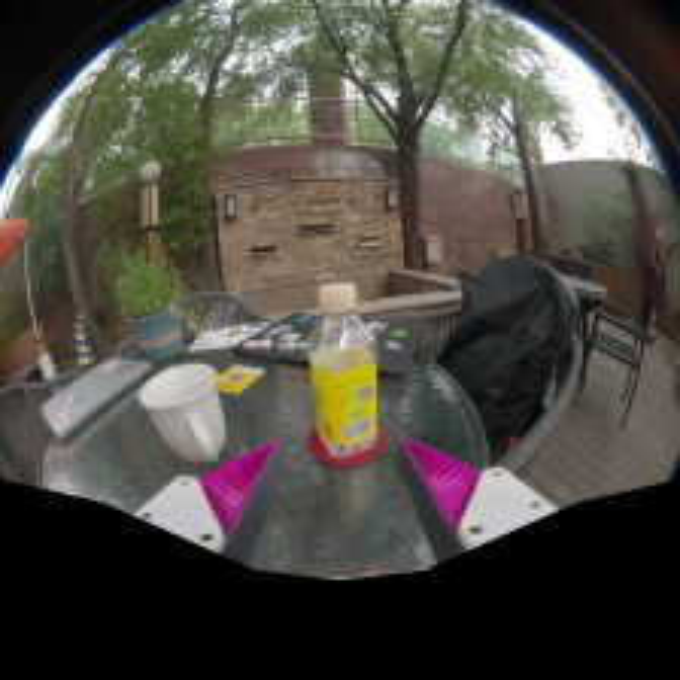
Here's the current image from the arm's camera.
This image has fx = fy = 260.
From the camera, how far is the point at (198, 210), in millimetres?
2375 millimetres
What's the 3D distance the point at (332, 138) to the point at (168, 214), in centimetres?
229.6 centimetres
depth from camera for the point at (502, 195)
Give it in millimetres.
3831 millimetres
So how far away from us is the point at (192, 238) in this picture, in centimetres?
244.4 centimetres
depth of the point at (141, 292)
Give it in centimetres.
63.5 centimetres
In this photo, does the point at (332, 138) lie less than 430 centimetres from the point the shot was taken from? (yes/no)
yes
